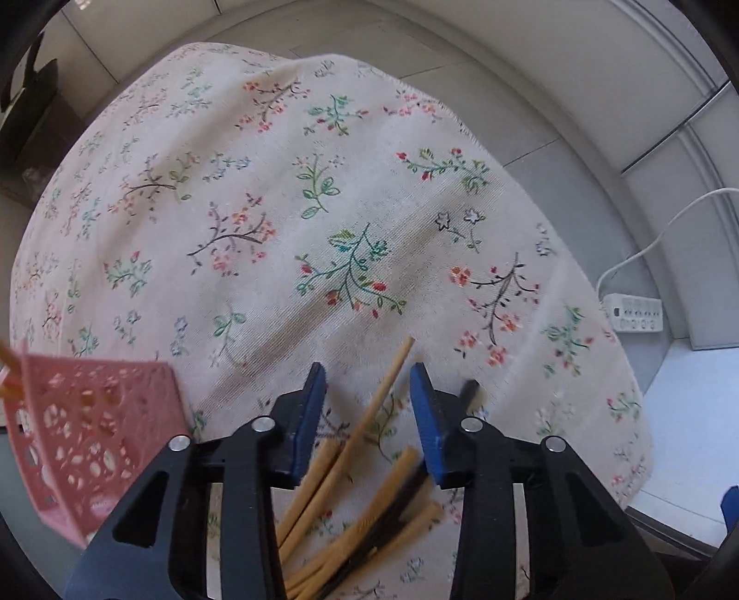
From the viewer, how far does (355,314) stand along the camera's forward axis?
134 mm

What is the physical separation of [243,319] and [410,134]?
141 mm

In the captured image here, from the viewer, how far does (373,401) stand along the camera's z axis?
0.131 m

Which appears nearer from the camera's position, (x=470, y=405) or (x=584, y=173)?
(x=470, y=405)

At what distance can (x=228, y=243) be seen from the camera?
0.142 meters

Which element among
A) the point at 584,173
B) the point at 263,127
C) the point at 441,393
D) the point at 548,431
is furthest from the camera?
the point at 584,173

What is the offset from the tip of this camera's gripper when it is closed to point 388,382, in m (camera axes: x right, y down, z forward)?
(0.009, 0.004, 0.001)

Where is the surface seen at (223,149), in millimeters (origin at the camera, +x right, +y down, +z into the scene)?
(-96, -100, 150)

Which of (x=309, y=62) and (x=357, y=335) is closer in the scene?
(x=357, y=335)

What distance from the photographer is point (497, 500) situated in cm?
4.8

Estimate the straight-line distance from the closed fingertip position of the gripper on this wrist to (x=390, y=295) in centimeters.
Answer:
3.9

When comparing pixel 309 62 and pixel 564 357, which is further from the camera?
pixel 309 62

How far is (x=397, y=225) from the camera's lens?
138mm

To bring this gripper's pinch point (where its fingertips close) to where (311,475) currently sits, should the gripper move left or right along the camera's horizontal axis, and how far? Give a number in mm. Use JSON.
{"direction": "left", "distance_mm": 29}

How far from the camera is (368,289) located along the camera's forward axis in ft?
0.443

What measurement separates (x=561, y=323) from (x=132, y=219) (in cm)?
28.2

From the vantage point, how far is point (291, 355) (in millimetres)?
132

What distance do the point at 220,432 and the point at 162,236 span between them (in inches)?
4.94

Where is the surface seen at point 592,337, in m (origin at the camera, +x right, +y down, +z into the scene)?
(0.134, 0.021, 0.132)

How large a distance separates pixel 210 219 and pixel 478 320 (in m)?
0.159

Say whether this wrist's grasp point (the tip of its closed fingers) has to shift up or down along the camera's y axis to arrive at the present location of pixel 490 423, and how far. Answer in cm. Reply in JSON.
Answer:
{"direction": "down", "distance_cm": 2.8}

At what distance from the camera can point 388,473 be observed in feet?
0.412

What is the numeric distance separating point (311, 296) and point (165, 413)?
104mm

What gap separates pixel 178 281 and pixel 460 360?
161 mm

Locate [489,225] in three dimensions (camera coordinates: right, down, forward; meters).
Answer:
(0.065, -0.041, 0.141)

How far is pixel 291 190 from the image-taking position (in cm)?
14.5

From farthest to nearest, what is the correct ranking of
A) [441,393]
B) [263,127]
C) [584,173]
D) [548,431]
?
[584,173] > [263,127] > [548,431] > [441,393]
